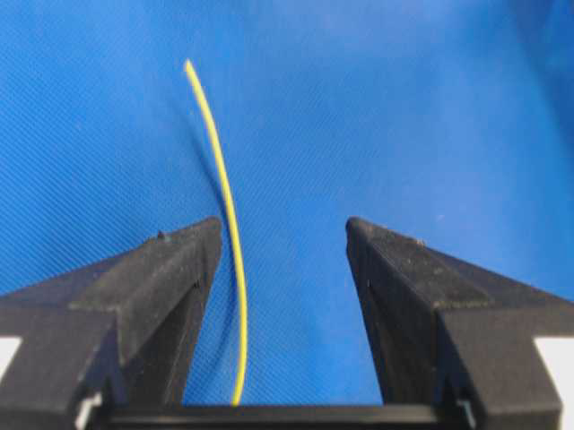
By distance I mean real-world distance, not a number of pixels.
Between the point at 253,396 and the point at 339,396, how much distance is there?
0.096 feet

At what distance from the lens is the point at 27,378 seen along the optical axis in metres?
0.07

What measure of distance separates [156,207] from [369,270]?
81 mm

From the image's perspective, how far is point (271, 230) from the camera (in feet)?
0.64

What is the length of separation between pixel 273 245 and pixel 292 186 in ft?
0.07

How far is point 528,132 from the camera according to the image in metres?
0.24

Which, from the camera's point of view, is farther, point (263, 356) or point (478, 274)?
point (263, 356)

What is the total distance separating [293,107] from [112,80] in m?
0.06

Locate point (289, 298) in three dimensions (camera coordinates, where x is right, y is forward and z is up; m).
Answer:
(0.004, 0.191, -0.029)

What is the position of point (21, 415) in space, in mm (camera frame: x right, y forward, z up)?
(-28, 62, -22)

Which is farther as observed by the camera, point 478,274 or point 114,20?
point 114,20

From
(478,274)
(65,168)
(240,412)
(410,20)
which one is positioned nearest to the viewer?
(240,412)

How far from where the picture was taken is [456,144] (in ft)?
0.73

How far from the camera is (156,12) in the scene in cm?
18.7

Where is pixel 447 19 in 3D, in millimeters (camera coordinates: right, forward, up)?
(68, 228, 77)

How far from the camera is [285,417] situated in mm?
70

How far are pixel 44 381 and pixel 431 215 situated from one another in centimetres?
17.2

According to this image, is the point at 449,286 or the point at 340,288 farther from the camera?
the point at 340,288

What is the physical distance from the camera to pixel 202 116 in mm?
189

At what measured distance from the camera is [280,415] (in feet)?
0.23

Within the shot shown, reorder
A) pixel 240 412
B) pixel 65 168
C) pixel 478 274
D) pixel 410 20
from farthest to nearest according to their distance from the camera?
pixel 410 20 → pixel 65 168 → pixel 478 274 → pixel 240 412

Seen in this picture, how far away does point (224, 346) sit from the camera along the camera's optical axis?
18.4 centimetres
